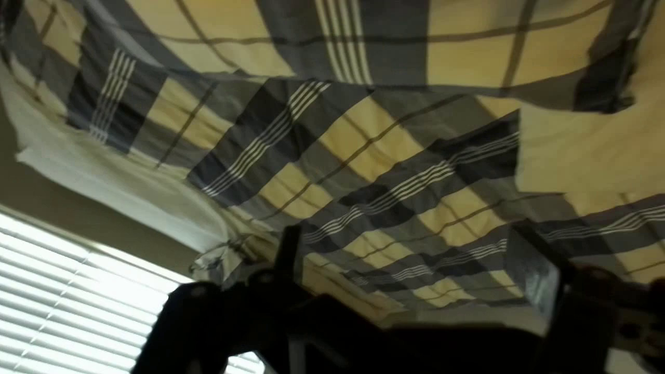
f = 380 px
does the spot at pixel <481, 102> sit closer to the lens than the spot at pixel <15, 237> does
Answer:
yep
Report the depth value at the spot at pixel <445, 185>.
Answer:
0.778 meters
What is the depth value of the spot at pixel <216, 138>?
Answer:
0.856 meters
How far away does the spot at pixel <460, 40> sit from the point where this was shot?
Answer:
0.333 meters
